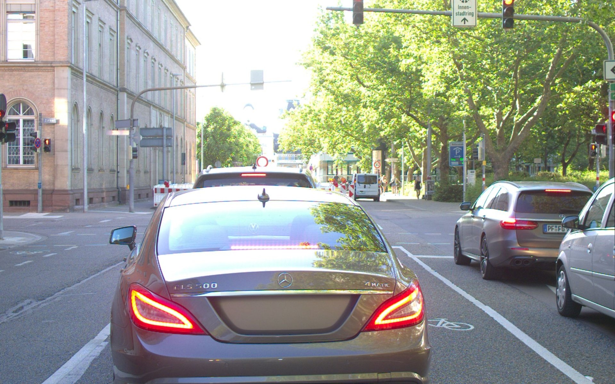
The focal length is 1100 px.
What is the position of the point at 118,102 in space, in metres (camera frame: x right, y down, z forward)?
(-9.19, -4.18, 54.10)

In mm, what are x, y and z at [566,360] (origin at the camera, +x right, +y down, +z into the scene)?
(2194, 1441, 9233)

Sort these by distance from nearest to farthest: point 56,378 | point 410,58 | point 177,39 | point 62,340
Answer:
point 56,378 → point 62,340 → point 410,58 → point 177,39

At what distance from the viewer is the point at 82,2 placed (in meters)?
45.1

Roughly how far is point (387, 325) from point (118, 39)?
4958 cm

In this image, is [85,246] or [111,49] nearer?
[85,246]

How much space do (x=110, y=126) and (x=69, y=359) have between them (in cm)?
4425

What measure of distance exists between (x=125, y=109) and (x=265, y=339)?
51474 mm

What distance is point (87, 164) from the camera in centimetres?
4685

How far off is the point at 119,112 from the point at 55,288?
39537mm

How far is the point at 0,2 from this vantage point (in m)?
44.3

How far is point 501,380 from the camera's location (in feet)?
27.1

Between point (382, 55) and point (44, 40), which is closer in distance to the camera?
point (44, 40)

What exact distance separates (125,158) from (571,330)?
46.6 metres

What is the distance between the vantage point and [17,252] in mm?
22616

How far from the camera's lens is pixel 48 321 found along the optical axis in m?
11.6

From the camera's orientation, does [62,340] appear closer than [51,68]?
Yes

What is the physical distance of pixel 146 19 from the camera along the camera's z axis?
60375 millimetres

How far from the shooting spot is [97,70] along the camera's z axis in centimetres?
4968

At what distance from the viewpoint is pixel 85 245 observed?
2434 cm

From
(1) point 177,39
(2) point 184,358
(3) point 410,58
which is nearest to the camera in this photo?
(2) point 184,358

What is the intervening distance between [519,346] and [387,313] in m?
4.47

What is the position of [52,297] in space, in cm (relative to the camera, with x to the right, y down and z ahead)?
(-324, 139, 1409)
